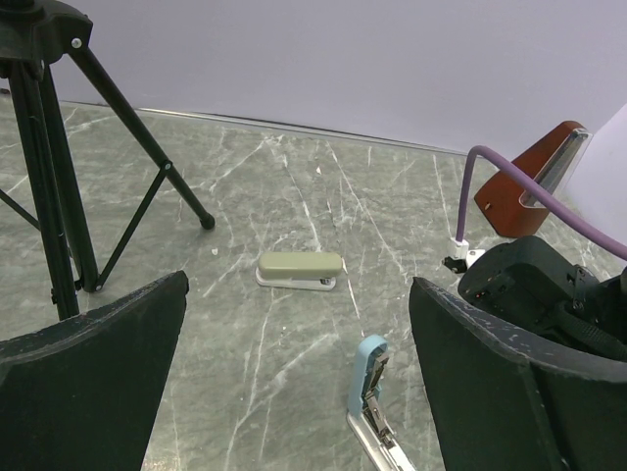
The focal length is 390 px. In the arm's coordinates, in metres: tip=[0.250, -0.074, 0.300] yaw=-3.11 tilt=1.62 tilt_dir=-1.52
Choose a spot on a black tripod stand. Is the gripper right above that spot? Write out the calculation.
Black tripod stand: at (40, 29)
Going straight down, the gripper lands at: (214, 457)
Error right in the image ~ -0.151 m
Error up in the image ~ 0.133 m
Image right, in the arm's axes = (cos(yaw), sin(yaw)) = (cos(-3.11), sin(-3.11)) = (-1.000, -0.032)
Image up, in the arm's axes = (-sin(yaw), cos(yaw)) = (0.032, -1.000)
Move = error right * image right + error up * image up = -0.151 * (-1.000, -0.032) + 0.133 * (0.032, -1.000) = (0.155, -0.128) m
Target = tip + move = (0.250, -0.074) + (0.155, -0.128) = (0.405, -0.202) m
Length of the move = sqrt(0.155**2 + (-0.128)**2) = 0.201 m
Lined up (within 0.02 m)? 0.201 >= 0.02, so no
